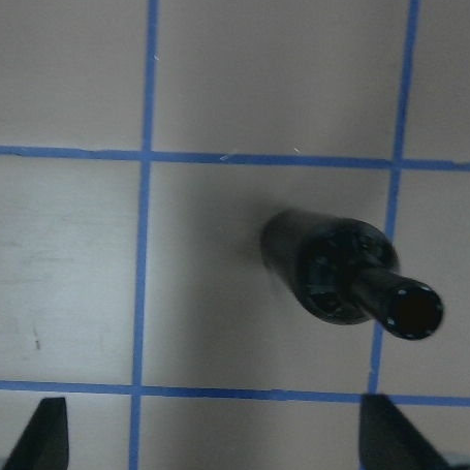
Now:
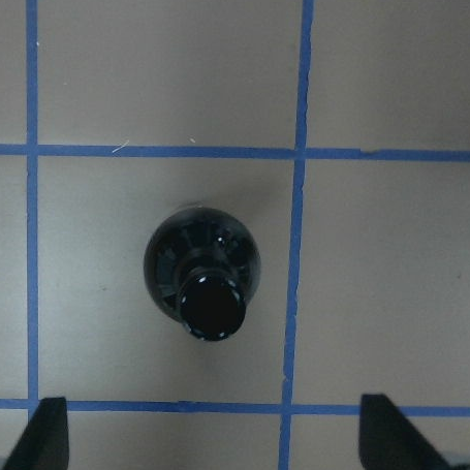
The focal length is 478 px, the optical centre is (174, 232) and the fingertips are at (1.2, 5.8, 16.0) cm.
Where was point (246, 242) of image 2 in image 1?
[387, 246]
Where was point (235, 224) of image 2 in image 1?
[373, 230]
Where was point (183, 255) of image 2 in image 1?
[337, 261]
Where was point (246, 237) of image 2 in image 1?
[386, 241]
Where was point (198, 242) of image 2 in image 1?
[347, 249]
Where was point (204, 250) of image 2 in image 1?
[358, 257]
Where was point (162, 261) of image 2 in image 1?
[313, 266]
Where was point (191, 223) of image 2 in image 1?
[335, 233]
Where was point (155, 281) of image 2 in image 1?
[304, 281]
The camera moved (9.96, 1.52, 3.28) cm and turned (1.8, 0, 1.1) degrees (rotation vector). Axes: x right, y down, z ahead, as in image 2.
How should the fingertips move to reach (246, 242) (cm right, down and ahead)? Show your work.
Same point in image 1: (387, 246)
Lens distortion: small
With the camera's turn undone = (387, 246) rotated by (-1.8, 0, -1.1) degrees = (388, 257)
Disparity in x = 388 − 246 = 142 px
Pixels from centre = 388 − 174 = 214 px
Depth = (focal length × move right − pixels from centre × move ahead) / disparity = (478 × 9.96 − 214 × 3.28) / 142 = (4760.88 − 701.92) / 142 = 4058.96 / 142 = 28.6 cm
Right of the camera = (x − centre x) × depth / focal length = (246 − 174) × 28.6 / 478 = 4.3 cm
Down from the camera = (y − centre y) × depth / focal length = (242 − 232) × 28.6 / 478 = 0.6 cm
Offset = (right, down, depth) − fingertips = (4.3, 0.6, 28.6) − (1.2, 5.8, 16.0) = (3.1, -5.2, 12.6) cm
Would closing now pinch that exact spot? no
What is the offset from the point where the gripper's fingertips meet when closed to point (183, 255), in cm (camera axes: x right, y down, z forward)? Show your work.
Same point in image 1: (337, 261)
Lens distortion: small
With the camera's turn undone = (337, 261) rotated by (-1.8, 0, -1.1) degrees = (338, 273)
Disparity in x = 338 − 183 = 155 px
Pixels from centre = 338 − 174 = 164 px
Depth = (focal length × move right − pixels from centre × move ahead) / disparity = (478 × 9.96 − 164 × 3.28) / 155 = (4760.88 − 537.92) / 155 = 4222.96 / 155 = 27.2 cm
Right of the camera = (x − centre x) × depth / focal length = (183 − 174) × 27.2 / 478 = 0.5 cm
Down from the camera = (y − centre y) × depth / focal length = (255 − 232) × 27.2 / 478 = 1.3 cm
Offset = (right, down, depth) − fingertips = (0.5, 1.3, 27.2) − (1.2, 5.8, 16.0) = (-0.7, -4.5, 11.2) cm
Would closing now pinch that exact spot? no
